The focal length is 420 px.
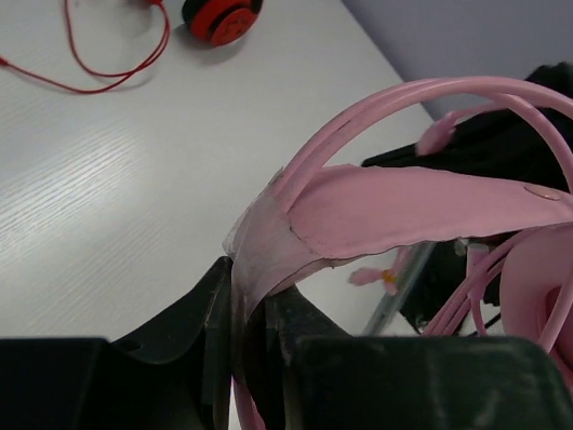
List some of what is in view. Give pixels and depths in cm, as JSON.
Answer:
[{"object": "pink headband", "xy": [372, 209], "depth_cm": 12.3}]

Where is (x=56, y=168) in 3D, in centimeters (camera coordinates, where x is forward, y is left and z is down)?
(38.3, 21.4, -4.4)

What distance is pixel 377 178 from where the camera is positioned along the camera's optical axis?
134 millimetres

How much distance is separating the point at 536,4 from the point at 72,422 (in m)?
0.788

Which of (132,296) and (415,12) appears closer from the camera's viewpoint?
(132,296)

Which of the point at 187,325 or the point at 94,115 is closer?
the point at 187,325

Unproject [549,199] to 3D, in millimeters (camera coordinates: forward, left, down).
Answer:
(135, -82, -5)

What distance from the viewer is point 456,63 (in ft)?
2.432

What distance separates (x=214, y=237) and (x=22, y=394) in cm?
42.8

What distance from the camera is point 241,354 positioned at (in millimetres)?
110

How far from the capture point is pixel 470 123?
25.9 cm

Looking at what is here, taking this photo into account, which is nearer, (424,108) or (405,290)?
(405,290)

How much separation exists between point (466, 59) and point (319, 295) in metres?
0.499

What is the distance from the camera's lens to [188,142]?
1.558 ft

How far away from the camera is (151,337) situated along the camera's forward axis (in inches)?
3.03

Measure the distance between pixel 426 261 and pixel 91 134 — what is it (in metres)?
0.477

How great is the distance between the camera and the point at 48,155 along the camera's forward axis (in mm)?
382

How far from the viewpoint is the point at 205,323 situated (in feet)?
0.282
